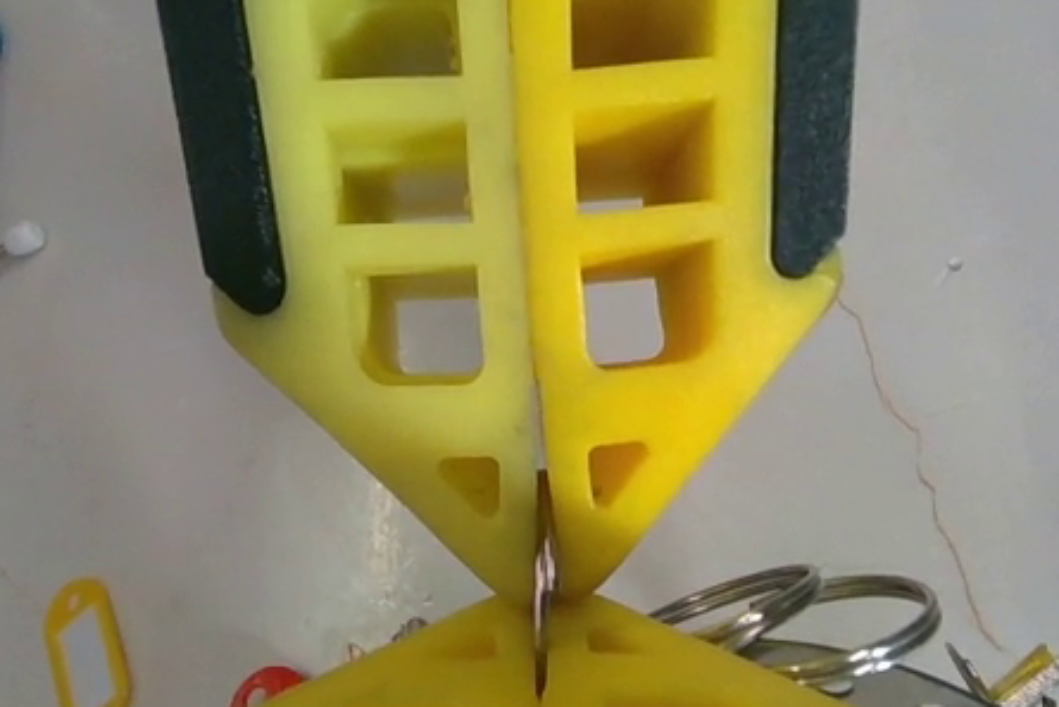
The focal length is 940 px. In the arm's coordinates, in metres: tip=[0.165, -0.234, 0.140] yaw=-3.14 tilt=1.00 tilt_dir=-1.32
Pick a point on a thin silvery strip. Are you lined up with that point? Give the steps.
Thin silvery strip: at (541, 565)
Spot straight below the gripper: (545, 647)
Gap right in the picture ≈ 0.006 m
Gap up in the picture ≈ 0.004 m
Picture right, in the arm's axes = (cos(yaw), sin(yaw)) = (cos(-3.14), sin(-3.14)) = (-1.000, -0.002)
Picture up, in the arm's axes = (-sin(yaw), cos(yaw)) = (0.002, -1.000)
Move = gap right * picture right + gap up * picture up = 0.006 * (-1.000, -0.002) + 0.004 * (0.002, -1.000) = (-0.006, -0.004) m
Target = tip + move = (0.165, -0.234) + (-0.006, -0.004) = (0.159, -0.238) m
Distance to move = sqrt((-0.006)^2 + (-0.004)^2) = 0.007 m
Lined up (within 0.02 m)? 0.007 < 0.02, so yes
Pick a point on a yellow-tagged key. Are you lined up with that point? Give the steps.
Yellow-tagged key: at (86, 696)
Spot straight below the gripper: (545, 647)
Gap right in the picture ≈ -0.184 m
Gap up in the picture ≈ 0.013 m (as if seen from straight overhead; perspective puts the point's pixel below the landing spot)
Picture right, in the arm's axes = (cos(yaw), sin(yaw)) = (cos(-3.14), sin(-3.14)) = (-1.000, -0.002)
Picture up, in the arm's axes = (-sin(yaw), cos(yaw)) = (0.002, -1.000)
Move = gap right * picture right + gap up * picture up = -0.184 * (-1.000, -0.002) + 0.013 * (0.002, -1.000) = (0.184, -0.013) m
Target = tip + move = (0.165, -0.234) + (0.184, -0.013) = (0.349, -0.247) m
Distance to move = sqrt(0.184^2 + (-0.013)^2) = 0.184 m
Lined up (within 0.02 m)? 0.184 >= 0.02, so no
